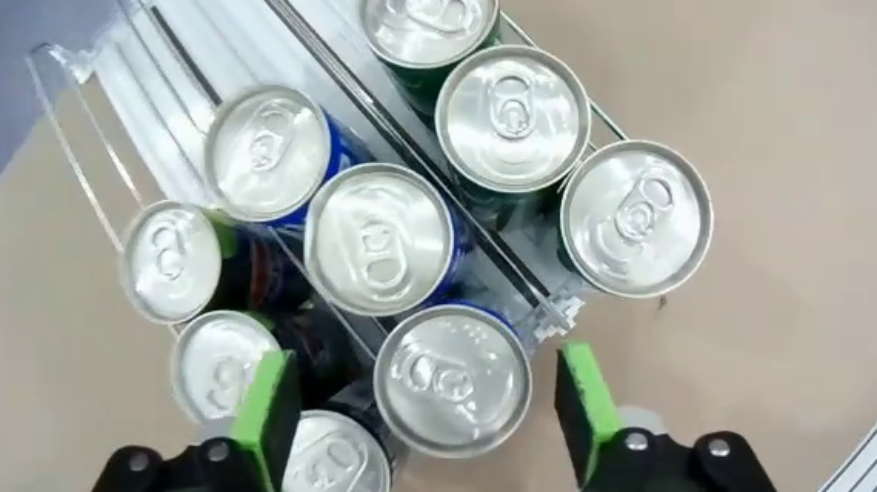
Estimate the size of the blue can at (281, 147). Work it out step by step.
Real span ≈ 5.2 cm
Edges: (221, 207), (322, 108)
Span in the image = √((322 − 221)² + (207 − 108)²) = 141 px
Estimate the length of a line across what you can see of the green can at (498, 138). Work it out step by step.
Real span ≈ 5.1 cm
Edges: (450, 160), (587, 101)
Span in the image = √((587 − 450)² + (160 − 101)²) = 149 px
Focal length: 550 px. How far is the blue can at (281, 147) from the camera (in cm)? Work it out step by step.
Distance = focal length × real span ÷ span in the image = 550 × 5.2 ÷ 141 = 20.3 cm
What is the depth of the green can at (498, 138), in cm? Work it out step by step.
Distance = focal length × real span ÷ span in the image = 550 × 5.1 ÷ 149 = 18.8 cm
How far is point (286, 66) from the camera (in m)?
0.345
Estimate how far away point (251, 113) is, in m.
0.198
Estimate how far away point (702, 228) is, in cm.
17.0
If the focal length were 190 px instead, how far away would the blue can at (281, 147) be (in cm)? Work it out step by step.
Distance = focal length × real span ÷ span in the image = 190 × 5.2 ÷ 141 = 7.0 cm
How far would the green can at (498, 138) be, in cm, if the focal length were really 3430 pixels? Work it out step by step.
Distance = focal length × real span ÷ span in the image = 3430 × 5.1 ÷ 149 = 117.4 cm
